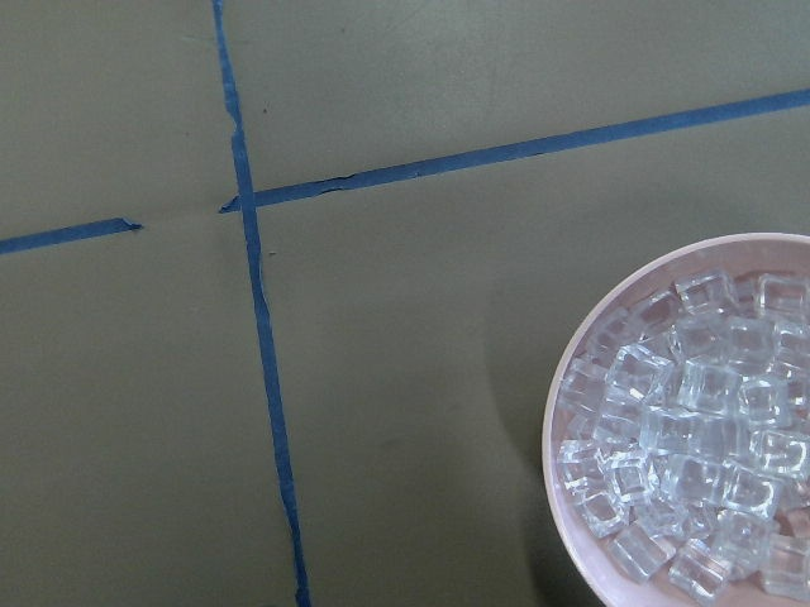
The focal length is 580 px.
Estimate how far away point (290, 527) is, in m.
0.376
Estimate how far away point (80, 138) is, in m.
0.400
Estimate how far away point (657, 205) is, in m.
0.366
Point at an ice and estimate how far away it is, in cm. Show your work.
Position in the image: (639, 555)
Opposite edges: (623, 529), (658, 568)
Apparent size = √((658 − 623)² + (568 − 529)²) = 52 px
True size ≈ 2.7 cm
Depth = focal length × true size ÷ apparent size = 580 × 2.7 ÷ 52 = 30.1 cm
